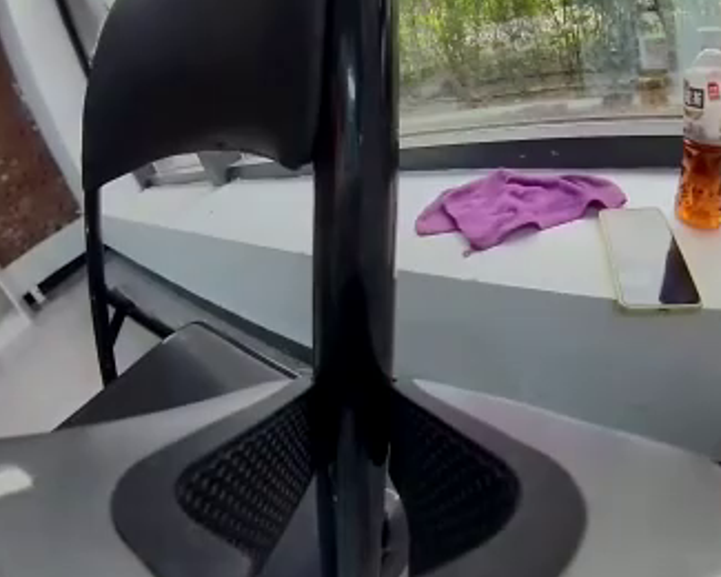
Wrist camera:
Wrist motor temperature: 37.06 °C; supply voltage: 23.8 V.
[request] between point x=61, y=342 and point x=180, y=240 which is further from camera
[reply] Point x=61, y=342
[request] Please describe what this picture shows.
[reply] The picture shows a view from a gripper-mounted camera of a black folding chair beside a white window ledge, on which lie a crumpled purple cloth, a smartphone and a bottle of amber liquid, with greenery visible outside.
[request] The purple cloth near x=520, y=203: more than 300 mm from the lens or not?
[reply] Yes
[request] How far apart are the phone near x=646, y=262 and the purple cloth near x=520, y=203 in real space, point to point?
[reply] Approximately 183 mm
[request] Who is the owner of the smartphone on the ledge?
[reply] The owner of the smartphone cannot be determined from the photograph.
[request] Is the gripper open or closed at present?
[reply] The gripper appears to be closed.
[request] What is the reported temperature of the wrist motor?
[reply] 37.06 °C
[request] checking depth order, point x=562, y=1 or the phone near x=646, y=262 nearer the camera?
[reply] The phone near x=646, y=262
